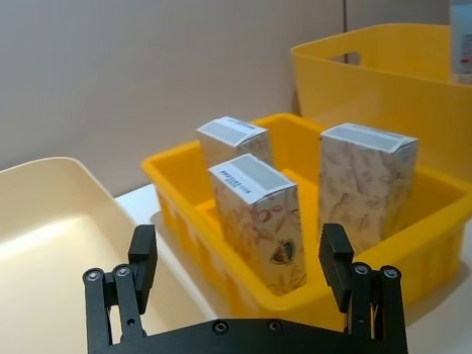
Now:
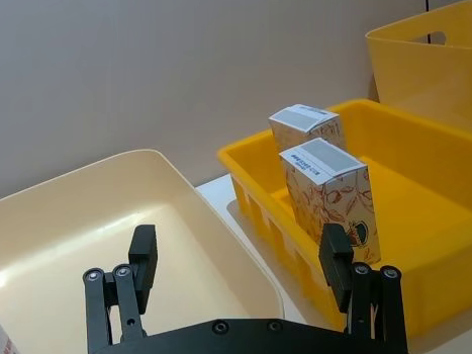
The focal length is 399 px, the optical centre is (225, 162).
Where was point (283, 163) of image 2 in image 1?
[212, 178]
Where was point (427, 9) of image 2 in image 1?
[344, 25]
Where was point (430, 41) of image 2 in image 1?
[347, 61]
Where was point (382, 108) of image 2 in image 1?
[306, 124]
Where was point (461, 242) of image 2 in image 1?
[382, 261]
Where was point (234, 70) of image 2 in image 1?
[161, 77]
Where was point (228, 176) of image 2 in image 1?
[151, 188]
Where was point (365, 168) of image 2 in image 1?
[294, 187]
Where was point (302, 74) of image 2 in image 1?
[229, 84]
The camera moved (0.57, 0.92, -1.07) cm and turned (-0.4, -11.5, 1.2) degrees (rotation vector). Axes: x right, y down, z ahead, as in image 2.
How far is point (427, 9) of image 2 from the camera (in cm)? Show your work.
In image 1: (344, 25)
Lens distortion: small
Corrected for the turn = (344, 25) rotated by (0.4, 11.5, -1.2) degrees = (435, 6)
Shift in x = 435 - 427 = 8 px, too small to triangulate
Estimated depth: about 56.7 cm
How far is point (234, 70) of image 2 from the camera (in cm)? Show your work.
In image 1: (161, 77)
Lens distortion: small
Corrected for the turn = (161, 77) rotated by (0.4, 11.5, -1.2) degrees = (240, 76)
Shift in x = 240 - 234 = 6 px, too small to triangulate
Estimated depth: about 48.9 cm
